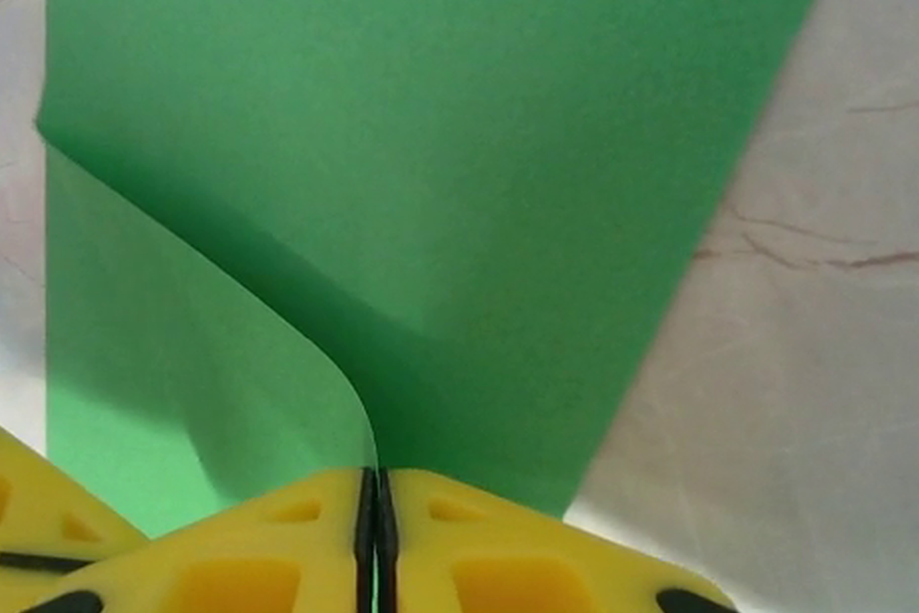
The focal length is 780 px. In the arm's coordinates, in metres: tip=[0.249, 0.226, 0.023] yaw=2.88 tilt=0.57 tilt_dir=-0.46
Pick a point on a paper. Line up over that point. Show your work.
Paper: at (426, 12)
Where the gripper would land: (433, 443)
Gap right in the image ≈ -0.002 m
Gap up in the image ≈ 0.056 m
Image right, in the arm's axes = (cos(yaw), sin(yaw)) = (cos(2.88), sin(2.88)) = (-0.966, 0.259)
Image up, in the arm's axes = (-sin(yaw), cos(yaw)) = (-0.259, -0.966)
Move = gap right × image right + gap up × image up = -0.002 × (-0.966, 0.259) + 0.056 × (-0.259, -0.966) = (-0.013, -0.055) m
Target = tip + move = (0.249, 0.226) + (-0.013, -0.055) = (0.236, 0.171) m
Length of the move = √((-0.013)² + (-0.055)²) = 0.057 m
Lined up to begin with (within 0.02 m)? 0.057 ≥ 0.02, so no
